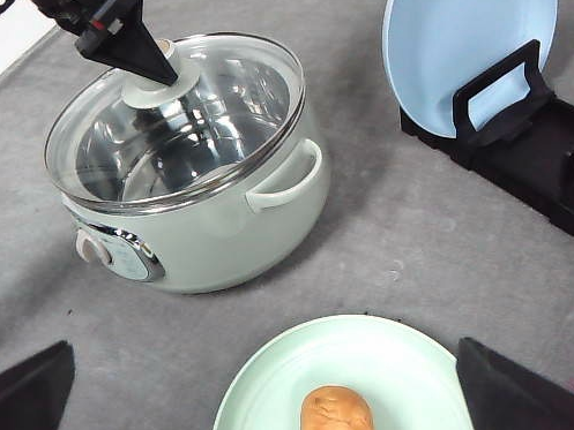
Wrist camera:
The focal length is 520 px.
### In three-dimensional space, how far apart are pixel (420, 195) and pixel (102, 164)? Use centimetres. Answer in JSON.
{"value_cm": 30.9}

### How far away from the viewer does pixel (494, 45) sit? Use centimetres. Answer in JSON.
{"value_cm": 53.4}

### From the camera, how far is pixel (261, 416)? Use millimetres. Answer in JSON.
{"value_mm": 399}

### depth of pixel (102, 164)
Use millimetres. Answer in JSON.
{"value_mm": 493}

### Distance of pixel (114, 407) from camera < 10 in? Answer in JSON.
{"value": false}

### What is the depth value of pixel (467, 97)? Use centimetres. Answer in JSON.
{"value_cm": 49.1}

